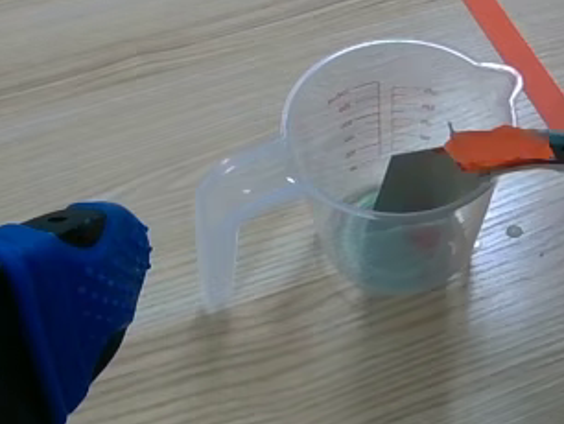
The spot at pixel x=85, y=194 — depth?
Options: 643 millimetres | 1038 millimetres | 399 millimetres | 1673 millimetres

399 millimetres

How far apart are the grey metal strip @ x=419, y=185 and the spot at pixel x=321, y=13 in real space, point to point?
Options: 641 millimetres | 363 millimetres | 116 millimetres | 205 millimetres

205 millimetres

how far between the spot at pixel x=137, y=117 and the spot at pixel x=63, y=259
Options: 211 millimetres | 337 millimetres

337 millimetres

